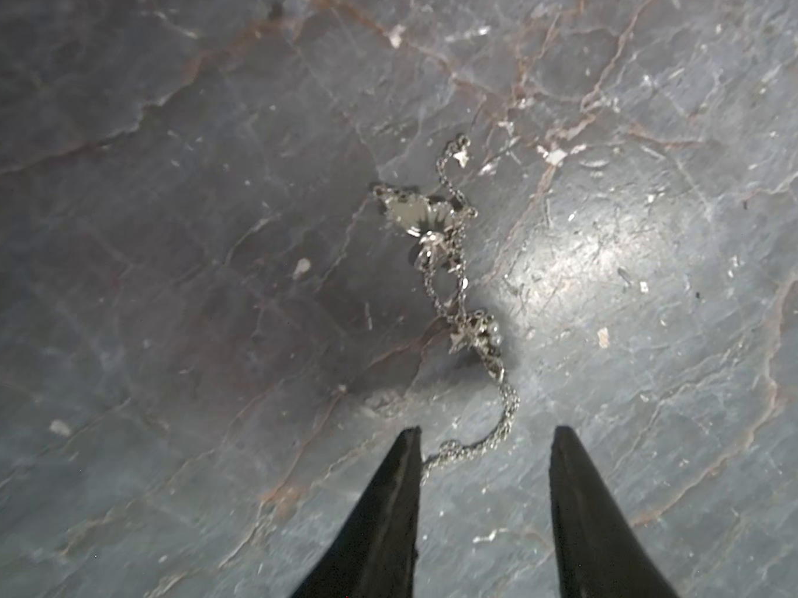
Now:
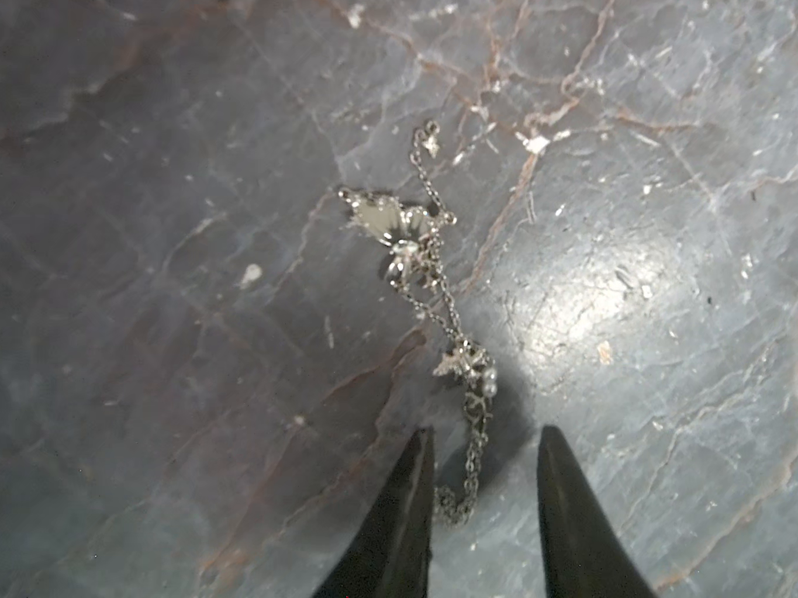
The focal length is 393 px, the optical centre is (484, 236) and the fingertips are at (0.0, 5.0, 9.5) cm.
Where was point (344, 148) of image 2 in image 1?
[383, 158]
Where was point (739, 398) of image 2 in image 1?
[715, 377]
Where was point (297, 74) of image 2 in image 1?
[343, 90]
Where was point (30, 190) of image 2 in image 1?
[109, 191]
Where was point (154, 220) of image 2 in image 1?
[218, 219]
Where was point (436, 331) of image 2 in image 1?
[460, 317]
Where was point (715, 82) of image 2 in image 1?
[720, 101]
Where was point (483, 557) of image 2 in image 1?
[492, 499]
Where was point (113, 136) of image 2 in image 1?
[180, 144]
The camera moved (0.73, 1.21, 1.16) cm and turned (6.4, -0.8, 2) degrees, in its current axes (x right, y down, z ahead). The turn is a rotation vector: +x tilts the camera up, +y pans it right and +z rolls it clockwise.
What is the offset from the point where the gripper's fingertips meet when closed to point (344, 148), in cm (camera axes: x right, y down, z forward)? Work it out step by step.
Match in image 1: (383, 158)
Lens distortion: small
Without the rotation = (383, 158) rotated by (-6.4, 0.8, -2) degrees = (388, 206)
Disparity in y = 206 − 148 = 58 px
Pixels from centre = 206 − 236 = -30 px
Depth = (focal length × move down − pixels from centre × move ahead) ÷ disparity = (393 × 1.21 − (-30) × 1.16) ÷ 58 = (475.53 − (-34.8)) ÷ 58 = 510.33 ÷ 58 = 8.8 cm
Right of the camera = (x − centre x) × depth ÷ focal length = (344 − 484) × 8.8 ÷ 393 = -3.1 cm
Down from the camera = (y − centre y) × depth ÷ focal length = (148 − 236) × 8.8 ÷ 393 = -2.0 cm
Offset = (right, down, depth) − fingertips = (-3.1, -2.0, 8.8) − (0.0, 5.0, 9.5) = (-3.1, -7.0, -0.7) cm
Between the fingers? no
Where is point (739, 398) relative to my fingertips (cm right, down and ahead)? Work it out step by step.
Match in image 1: (715, 377)
Lens distortion: small
Without the rotation = (715, 377) rotated by (-6.4, 0.8, -2) degrees = (740, 421)
Disparity in y = 421 − 398 = 23 px
Pixels from centre = 421 − 236 = 185 px
Depth = (focal length × move down − pixels from centre × move ahead) ÷ disparity = (393 × 1.21 − 185 × 1.16) ÷ 23 = (475.53 − 214.6) ÷ 23 = 260.93 ÷ 23 = 11.3 cm
Right of the camera ≈ 7.3 cm
Down from the camera ≈ 4.4 cm
Offset = (right, down, depth) − fingertips = (7.3, 4.4, 11.3) − (0.0, 5.0, 9.5) = (7.3, -0.6, 1.8) cm
Between the fingers? no
